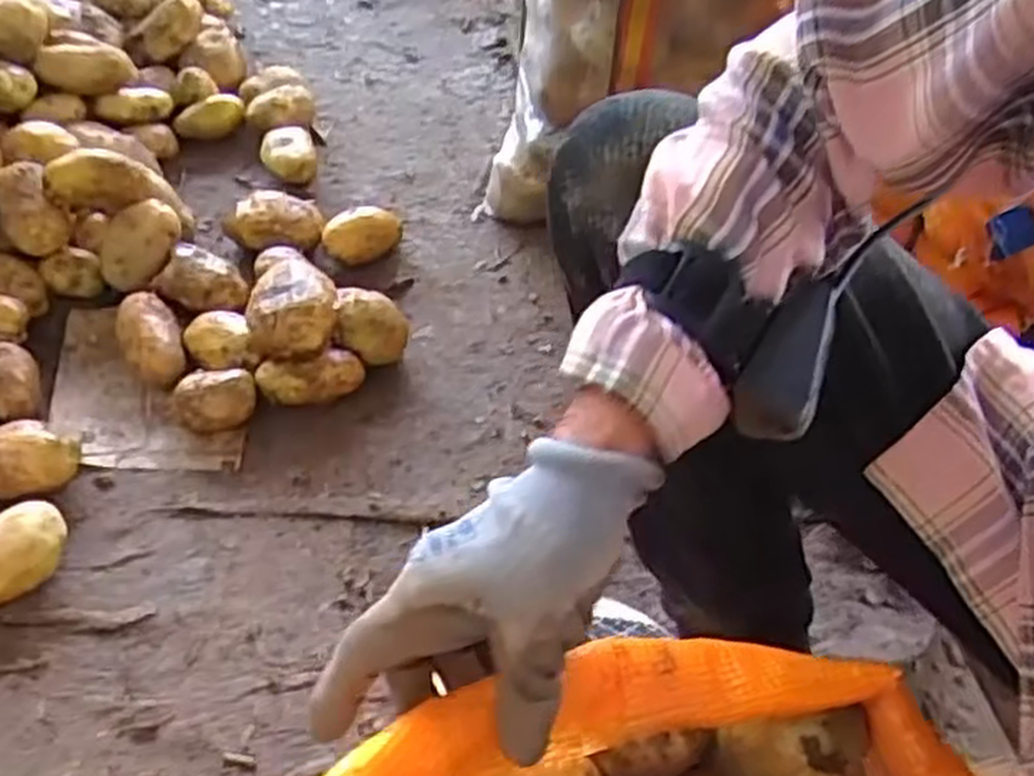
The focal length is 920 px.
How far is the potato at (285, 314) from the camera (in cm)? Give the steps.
Endpoints: (290, 257), (290, 359)
Actual span ~ 9.2 cm
Span in the image = 359 - 257 = 102 px
Distance from the camera = focal length * actual span / span in the image = 920 * 9.2 / 102 = 83.0 cm
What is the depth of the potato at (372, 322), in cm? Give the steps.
Endpoints: (372, 290), (372, 366)
Actual span ~ 7.3 cm
Span in the image = 366 - 290 = 76 px
Distance from the camera = focal length * actual span / span in the image = 920 * 7.3 / 76 = 88.4 cm
